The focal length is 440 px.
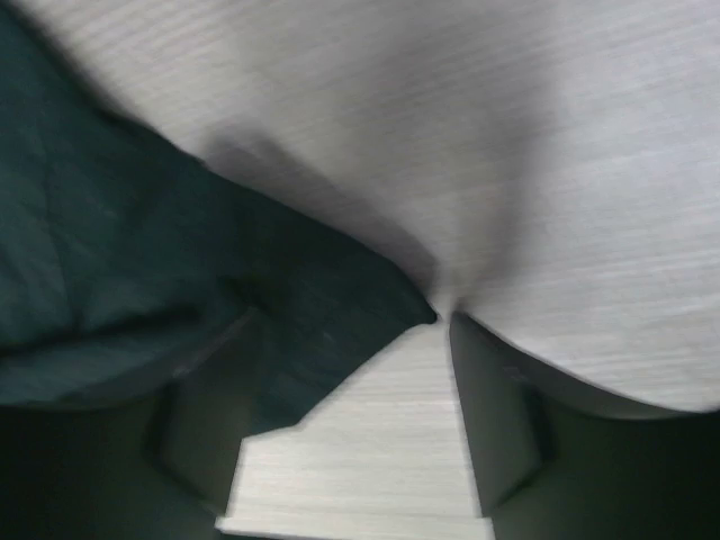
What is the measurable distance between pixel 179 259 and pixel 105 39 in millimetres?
70

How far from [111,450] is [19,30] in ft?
0.429

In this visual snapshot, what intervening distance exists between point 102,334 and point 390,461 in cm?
13.7

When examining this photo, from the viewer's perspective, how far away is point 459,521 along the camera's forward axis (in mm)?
217

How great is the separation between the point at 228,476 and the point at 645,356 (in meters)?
0.132

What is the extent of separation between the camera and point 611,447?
2.09 inches

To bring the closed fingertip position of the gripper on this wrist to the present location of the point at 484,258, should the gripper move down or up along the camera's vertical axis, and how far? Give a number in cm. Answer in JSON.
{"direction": "up", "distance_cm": 2.1}

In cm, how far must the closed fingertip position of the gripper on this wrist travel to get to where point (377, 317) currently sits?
0.9

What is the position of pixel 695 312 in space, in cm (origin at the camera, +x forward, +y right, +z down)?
(12.9, 9.9, 1.3)

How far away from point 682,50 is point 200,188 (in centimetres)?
13.2

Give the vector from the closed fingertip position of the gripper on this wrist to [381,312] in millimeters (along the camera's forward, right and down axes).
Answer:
(1, 10, -3)

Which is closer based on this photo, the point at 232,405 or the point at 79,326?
the point at 232,405

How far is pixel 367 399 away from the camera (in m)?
0.184

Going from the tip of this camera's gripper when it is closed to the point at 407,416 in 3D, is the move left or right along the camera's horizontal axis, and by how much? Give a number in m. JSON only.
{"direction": "right", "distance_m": 0.022}

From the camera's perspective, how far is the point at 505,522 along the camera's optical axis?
3.60 inches

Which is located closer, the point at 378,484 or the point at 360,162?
the point at 360,162

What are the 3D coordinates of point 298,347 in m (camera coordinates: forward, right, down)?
(0.166, -0.024, 0.029)

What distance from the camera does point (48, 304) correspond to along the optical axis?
0.595 feet

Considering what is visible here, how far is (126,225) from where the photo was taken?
15.1 cm

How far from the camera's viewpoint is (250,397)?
0.441 ft

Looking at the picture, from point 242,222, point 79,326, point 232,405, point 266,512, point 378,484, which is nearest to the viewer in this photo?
point 232,405

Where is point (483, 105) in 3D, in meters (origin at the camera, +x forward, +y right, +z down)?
(0.113, 0.031, -0.042)

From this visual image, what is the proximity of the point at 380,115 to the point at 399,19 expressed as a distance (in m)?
0.024

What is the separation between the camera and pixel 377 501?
0.733 feet

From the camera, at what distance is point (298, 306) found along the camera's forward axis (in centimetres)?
15.6

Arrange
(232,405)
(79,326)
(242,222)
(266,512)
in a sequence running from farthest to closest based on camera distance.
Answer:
(266,512)
(79,326)
(242,222)
(232,405)
